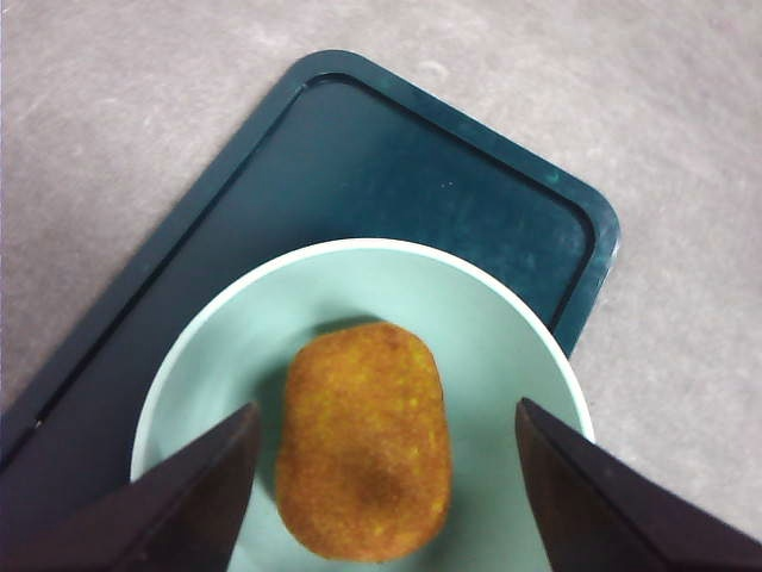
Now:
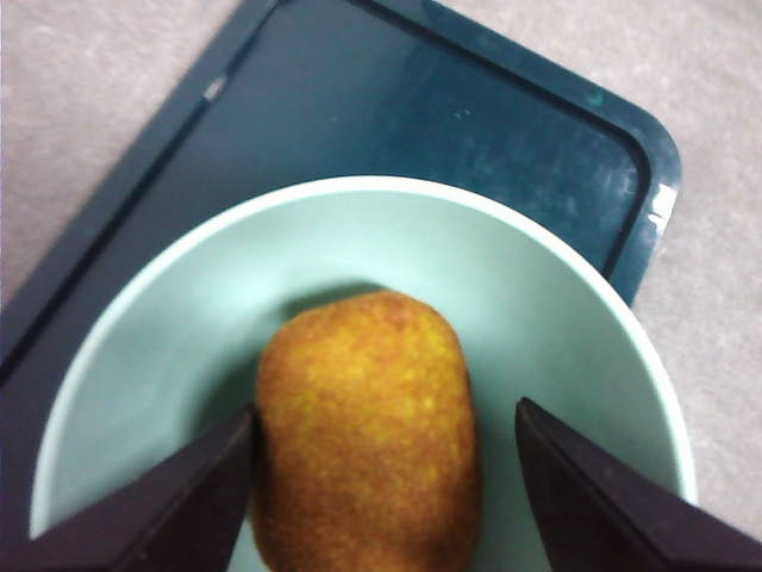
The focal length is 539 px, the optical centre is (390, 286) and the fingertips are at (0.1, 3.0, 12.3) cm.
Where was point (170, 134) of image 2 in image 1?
[213, 191]
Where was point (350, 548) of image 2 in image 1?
[354, 505]
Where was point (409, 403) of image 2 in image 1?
[399, 402]
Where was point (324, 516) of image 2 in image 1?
[336, 481]
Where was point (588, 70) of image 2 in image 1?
[550, 152]
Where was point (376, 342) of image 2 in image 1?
[377, 357]
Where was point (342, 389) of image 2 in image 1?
[352, 389]
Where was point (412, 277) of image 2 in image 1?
[402, 312]
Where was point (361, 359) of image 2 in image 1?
[366, 369]
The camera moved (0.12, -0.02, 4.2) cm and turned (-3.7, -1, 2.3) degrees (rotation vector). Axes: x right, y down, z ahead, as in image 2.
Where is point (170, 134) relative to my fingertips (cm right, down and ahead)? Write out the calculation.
Match in image 1: (213, 191)
Lens distortion: small
Without the rotation = (213, 191) rotated by (3.7, 1, -2.3) degrees = (217, 162)
Disparity in x = 217 - 170 = 47 px
Pixels from centre = 217 - 390 = -173 px
Depth = (focal length * move right - pixels from centre * move ahead) / disparity = (539 * 0.12 - (-173) * 4.2) / 47 = (64.68 - (-726.6)) / 47 = 791.28 / 47 = 16.8 cm
Right of the camera = (x - centre x) * depth / focal length = (170 - 390) * 16.8 / 539 = -6.9 cm
Down from the camera = (y - centre y) * depth / focal length = (134 - 286) * 16.8 / 539 = -4.7 cm
Offset = (right, down, depth) - fingertips = (-6.9, -4.7, 16.8) - (0.1, 3.0, 12.3) = (-7.0, -7.7, 4.5) cm
Between the fingers? no
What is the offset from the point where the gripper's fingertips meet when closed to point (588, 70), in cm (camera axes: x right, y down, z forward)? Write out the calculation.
Match in image 1: (550, 152)
Lens distortion: small
Without the rotation = (550, 152) rotated by (3.7, 1, -2.3) degrees = (557, 107)
Disparity in y = 107 - 70 = 37 px
Pixels from centre = 107 - 286 = -179 px
Depth = (focal length * move down - pixels from centre * move ahead) / disparity = (539 * (-0.02) - (-179) * 4.2) / 37 = (-10.78 - (-751.8)) / 37 = 741.02 / 37 = 20.0 cm
Right of the camera = (x - centre x) * depth / focal length = (588 - 390) * 20.0 / 539 = 7.3 cm
Down from the camera = (y - centre y) * depth / focal length = (70 - 286) * 20.0 / 539 = -8.0 cm
Offset = (right, down, depth) - fingertips = (7.3, -8.0, 20.0) - (0.1, 3.0, 12.3) = (7.2, -11.0, 7.7) cm
Between the fingers? no
